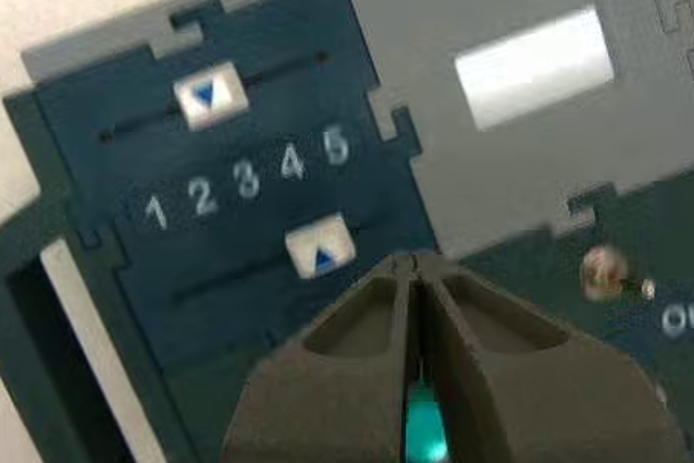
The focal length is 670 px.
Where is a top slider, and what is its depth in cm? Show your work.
Position in the image: (212, 95)
Endpoints: (180, 108), (242, 84)
Apparent size = √((242 - 180)² + (108 - 84)²) = 66 px
True size ≈ 1.9 cm
Depth = focal length · true size / apparent size = 670 · 1.9 / 66 = 19.3 cm
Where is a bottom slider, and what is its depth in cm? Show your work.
Position in the image: (320, 246)
Endpoints: (291, 260), (350, 235)
Apparent size = √((350 - 291)² + (260 - 235)²) = 64 px
True size ≈ 2.0 cm
Depth = focal length · true size / apparent size = 670 · 2.0 / 64 = 20.9 cm
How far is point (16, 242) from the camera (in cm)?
20.5
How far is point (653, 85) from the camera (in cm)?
21.8
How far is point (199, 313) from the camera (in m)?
0.21
